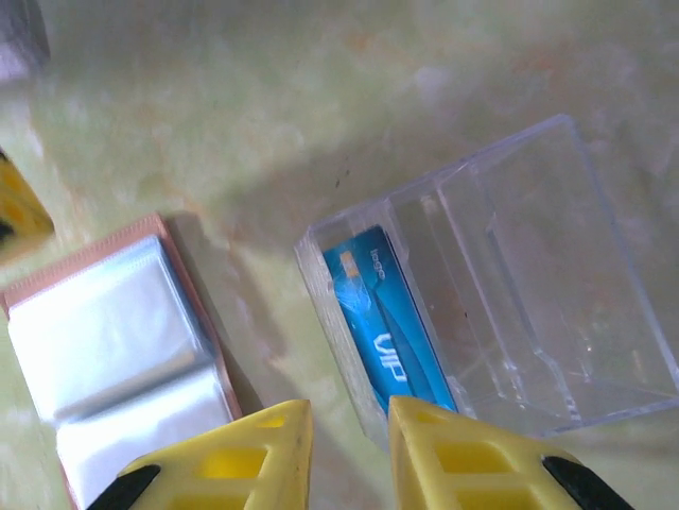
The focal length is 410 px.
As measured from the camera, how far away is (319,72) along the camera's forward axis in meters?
0.212

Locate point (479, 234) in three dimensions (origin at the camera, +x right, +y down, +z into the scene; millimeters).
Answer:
(66, -10, 201)

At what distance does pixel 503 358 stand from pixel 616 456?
6.9 cm

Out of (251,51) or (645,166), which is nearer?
(645,166)

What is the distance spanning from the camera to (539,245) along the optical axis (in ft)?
0.647

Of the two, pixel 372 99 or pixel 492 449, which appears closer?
pixel 492 449

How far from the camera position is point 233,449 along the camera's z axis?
71 mm

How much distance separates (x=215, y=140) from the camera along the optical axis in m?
0.219

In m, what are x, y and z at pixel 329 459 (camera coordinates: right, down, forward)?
(-0.007, 0.104, 0.210)

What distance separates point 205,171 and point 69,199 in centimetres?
8.1

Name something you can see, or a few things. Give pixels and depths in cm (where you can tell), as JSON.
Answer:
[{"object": "clear plastic box", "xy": [509, 299]}, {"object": "blue credit card", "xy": [388, 335], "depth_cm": 17.2}]

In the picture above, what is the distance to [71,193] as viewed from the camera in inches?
9.00

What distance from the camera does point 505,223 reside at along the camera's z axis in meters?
0.199

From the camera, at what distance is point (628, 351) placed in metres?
0.193

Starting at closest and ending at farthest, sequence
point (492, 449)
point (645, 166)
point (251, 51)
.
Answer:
point (492, 449), point (645, 166), point (251, 51)

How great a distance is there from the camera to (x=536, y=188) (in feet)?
0.649

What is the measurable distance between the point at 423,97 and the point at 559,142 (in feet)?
0.227

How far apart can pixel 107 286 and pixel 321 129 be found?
13.7 centimetres
